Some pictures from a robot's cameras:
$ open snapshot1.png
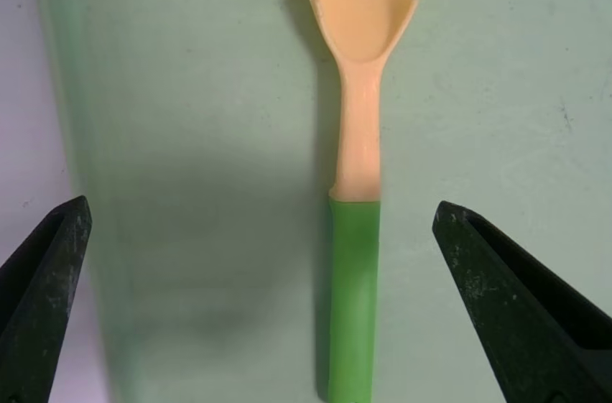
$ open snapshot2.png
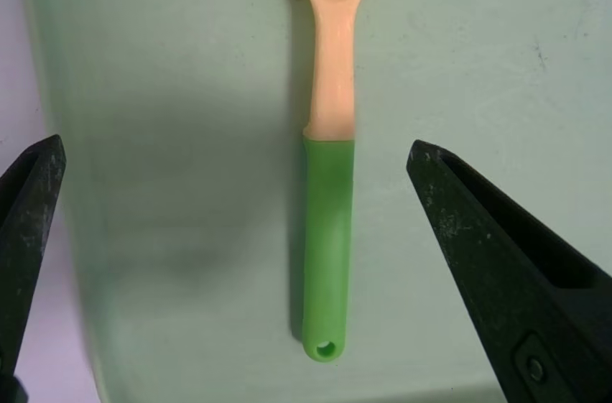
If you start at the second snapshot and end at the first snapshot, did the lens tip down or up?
up
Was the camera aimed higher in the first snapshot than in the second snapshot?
yes
